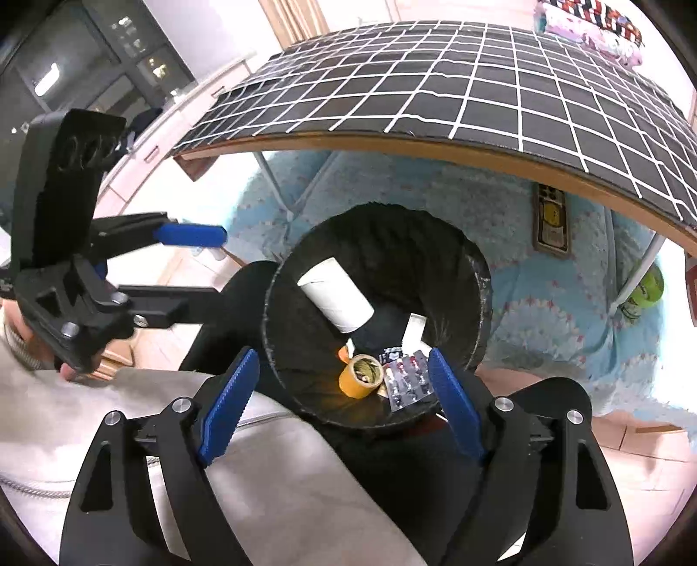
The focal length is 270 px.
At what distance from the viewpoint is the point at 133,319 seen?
0.08 m

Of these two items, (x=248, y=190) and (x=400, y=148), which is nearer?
(x=400, y=148)

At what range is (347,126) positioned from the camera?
18.4cm

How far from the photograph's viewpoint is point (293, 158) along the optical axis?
63.8 cm

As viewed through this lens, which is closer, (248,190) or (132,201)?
(248,190)

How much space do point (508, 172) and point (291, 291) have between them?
0.25 meters

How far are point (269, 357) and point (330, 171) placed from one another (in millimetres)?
454

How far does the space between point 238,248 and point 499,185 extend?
59.4cm

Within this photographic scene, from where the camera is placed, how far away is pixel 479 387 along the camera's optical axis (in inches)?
3.30

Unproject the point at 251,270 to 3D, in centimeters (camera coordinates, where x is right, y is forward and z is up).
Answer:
(-17.3, 45.4, 2.8)

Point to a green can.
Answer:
(645, 290)

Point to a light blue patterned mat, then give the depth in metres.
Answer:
(545, 314), 0.309 metres

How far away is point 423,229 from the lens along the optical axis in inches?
10.08

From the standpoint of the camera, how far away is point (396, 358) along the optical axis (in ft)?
1.05

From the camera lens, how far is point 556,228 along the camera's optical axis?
341 millimetres

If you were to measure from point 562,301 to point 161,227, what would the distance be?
0.48m

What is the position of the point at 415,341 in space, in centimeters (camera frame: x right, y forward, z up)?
(8.6, 32.9, -7.1)

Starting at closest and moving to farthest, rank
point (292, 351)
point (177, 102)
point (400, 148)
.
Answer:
point (400, 148) < point (292, 351) < point (177, 102)

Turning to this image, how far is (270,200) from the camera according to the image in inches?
23.57
